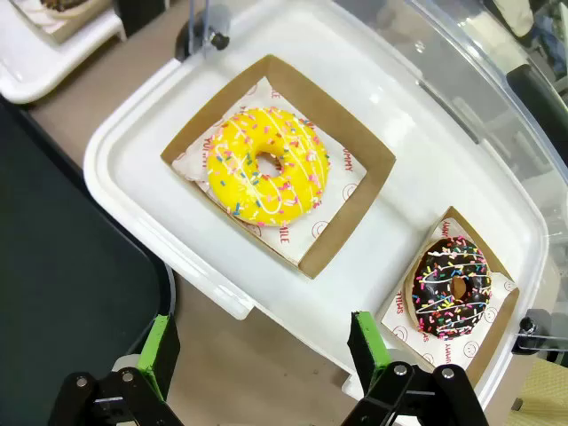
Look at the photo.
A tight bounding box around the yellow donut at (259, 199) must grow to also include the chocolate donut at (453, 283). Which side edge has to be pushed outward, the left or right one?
Right
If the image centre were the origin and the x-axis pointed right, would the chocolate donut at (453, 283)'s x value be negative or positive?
Positive
